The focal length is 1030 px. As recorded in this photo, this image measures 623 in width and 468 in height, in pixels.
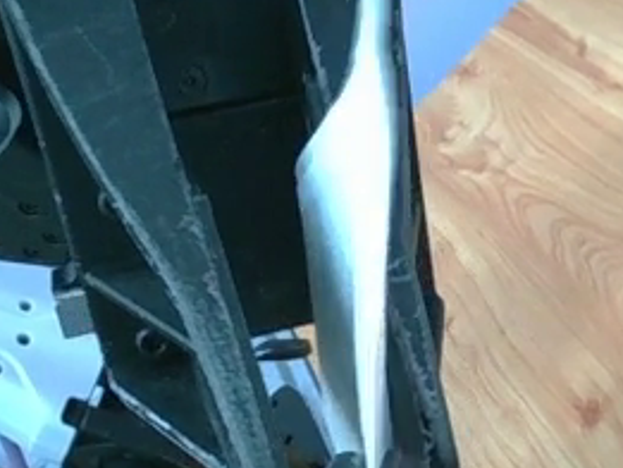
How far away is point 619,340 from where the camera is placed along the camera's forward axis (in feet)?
1.54

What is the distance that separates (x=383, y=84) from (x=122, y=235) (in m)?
0.06

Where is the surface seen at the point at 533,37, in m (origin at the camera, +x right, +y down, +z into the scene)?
(0.149, -0.130, 0.692)

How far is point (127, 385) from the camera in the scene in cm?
20.9

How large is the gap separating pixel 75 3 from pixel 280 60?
4.3 centimetres

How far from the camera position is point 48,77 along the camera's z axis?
0.17 m

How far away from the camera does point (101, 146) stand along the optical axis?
0.557 ft

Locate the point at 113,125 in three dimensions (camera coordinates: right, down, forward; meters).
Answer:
(-0.032, -0.017, 0.171)

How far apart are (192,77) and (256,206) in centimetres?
2.9

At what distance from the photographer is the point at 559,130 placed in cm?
60.5

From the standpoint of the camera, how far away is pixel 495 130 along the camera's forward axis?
0.66 metres

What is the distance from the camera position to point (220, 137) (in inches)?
8.08

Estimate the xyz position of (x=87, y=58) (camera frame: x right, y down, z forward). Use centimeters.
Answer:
(-3.6, -2.8, 17.4)

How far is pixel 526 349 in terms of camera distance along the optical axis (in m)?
0.51

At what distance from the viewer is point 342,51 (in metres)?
0.18

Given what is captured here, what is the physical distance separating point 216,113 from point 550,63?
1.624ft
